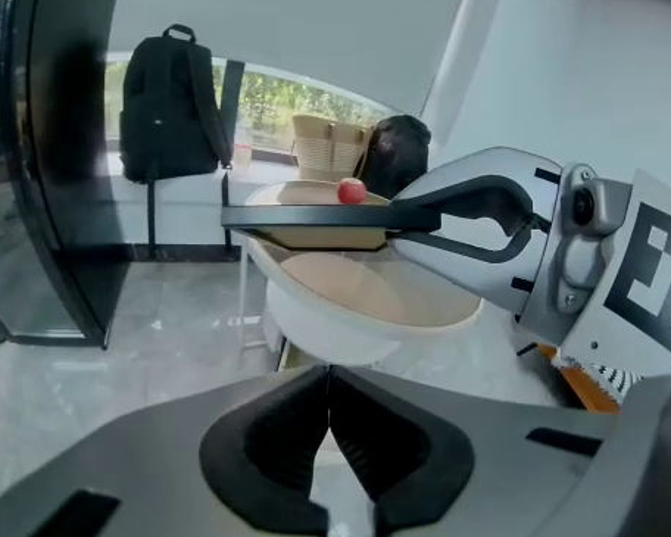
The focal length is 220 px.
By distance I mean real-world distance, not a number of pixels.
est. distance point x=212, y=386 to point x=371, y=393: 68.0 cm
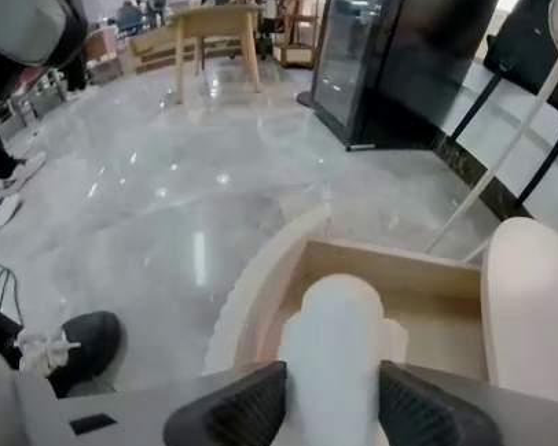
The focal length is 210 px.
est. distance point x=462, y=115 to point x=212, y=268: 96.8 cm
